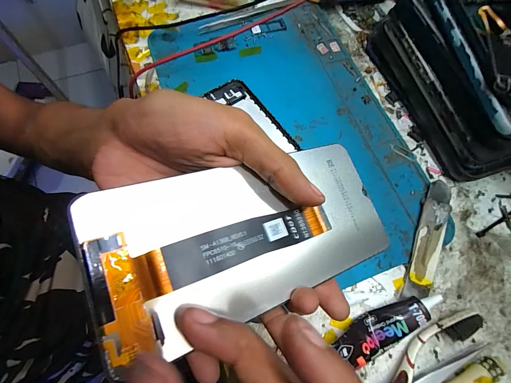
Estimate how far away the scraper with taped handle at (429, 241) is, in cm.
22.5
